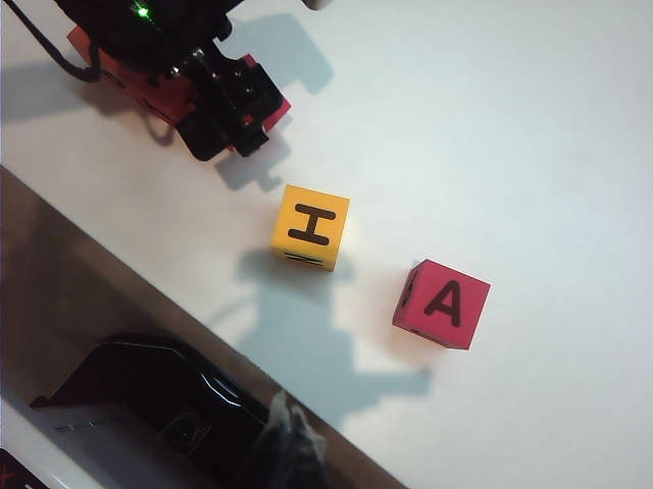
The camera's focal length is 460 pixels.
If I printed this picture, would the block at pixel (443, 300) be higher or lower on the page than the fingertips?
Higher
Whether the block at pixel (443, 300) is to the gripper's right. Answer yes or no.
Yes
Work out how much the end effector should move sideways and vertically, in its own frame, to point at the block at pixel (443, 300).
Right by 85 mm; down by 129 mm
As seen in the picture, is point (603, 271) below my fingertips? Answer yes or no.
No
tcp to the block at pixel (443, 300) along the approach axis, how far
Approx. 204 mm
